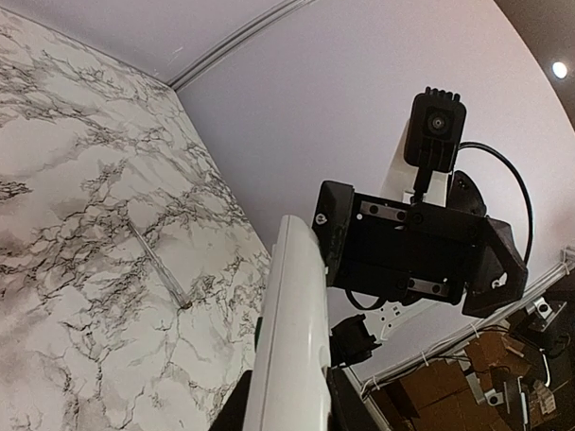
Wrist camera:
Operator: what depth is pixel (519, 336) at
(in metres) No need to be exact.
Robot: 0.66 metres
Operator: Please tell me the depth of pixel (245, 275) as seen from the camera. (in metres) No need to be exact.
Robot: 0.59 metres
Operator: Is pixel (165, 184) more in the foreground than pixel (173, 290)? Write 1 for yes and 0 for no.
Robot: 0
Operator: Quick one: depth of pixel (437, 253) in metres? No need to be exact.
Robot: 0.20 metres
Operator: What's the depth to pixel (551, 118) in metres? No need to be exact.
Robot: 0.65 metres
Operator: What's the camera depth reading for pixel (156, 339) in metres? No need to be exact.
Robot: 0.30 metres
